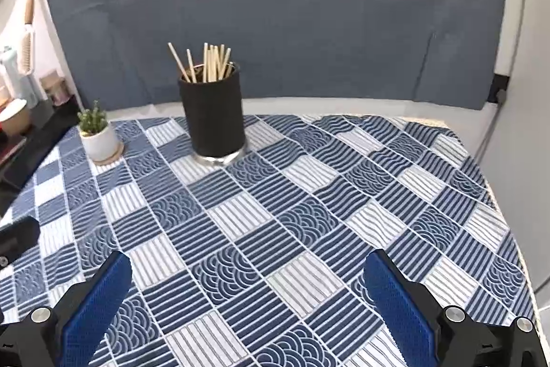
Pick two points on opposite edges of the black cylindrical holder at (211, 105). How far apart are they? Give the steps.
True span ≈ 9.9 cm
Edges: (186, 120), (242, 108)
Span in the image = √((242 - 186)² + (120 - 108)²) = 57 px
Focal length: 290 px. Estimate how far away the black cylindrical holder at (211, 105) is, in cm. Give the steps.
Depth = focal length × true span / span in the image = 290 × 9.9 / 57 = 50.4 cm
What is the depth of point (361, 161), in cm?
50.8
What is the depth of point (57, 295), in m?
0.347
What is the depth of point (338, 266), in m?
0.358
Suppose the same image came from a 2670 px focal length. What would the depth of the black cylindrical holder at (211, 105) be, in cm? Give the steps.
Depth = focal length × true span / span in the image = 2670 × 9.9 / 57 = 463.7 cm
